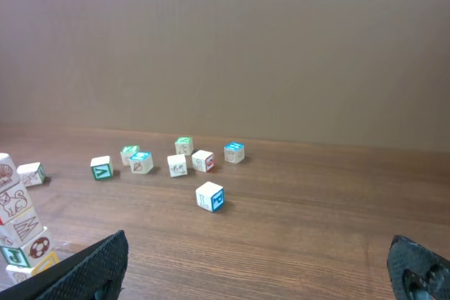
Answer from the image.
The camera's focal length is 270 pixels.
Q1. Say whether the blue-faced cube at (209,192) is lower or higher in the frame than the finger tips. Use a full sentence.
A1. In the frame, the blue-faced cube at (209,192) appears higher than the finger tips.

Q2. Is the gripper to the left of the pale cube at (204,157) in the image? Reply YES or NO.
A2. NO.

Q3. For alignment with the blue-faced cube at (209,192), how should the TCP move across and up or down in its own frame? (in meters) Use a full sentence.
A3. The sideways and vertical offset from the gripper's axis to the blue-faced cube at (209,192) is 0.07 m left and 0.15 m down.

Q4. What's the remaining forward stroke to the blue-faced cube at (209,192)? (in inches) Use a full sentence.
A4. The gripper's remaining advance to be level with the blue-faced cube at (209,192) is 10 in.

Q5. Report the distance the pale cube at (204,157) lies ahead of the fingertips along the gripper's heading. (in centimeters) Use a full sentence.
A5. The remaining forward travel before the fingers are even with the pale cube at (204,157) is 38 cm.

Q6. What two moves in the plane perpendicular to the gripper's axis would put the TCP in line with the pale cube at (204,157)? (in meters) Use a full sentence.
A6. To center the pale cube at (204,157) on the tool axis, the gripper moves 0.10 m left and 0.15 m down.

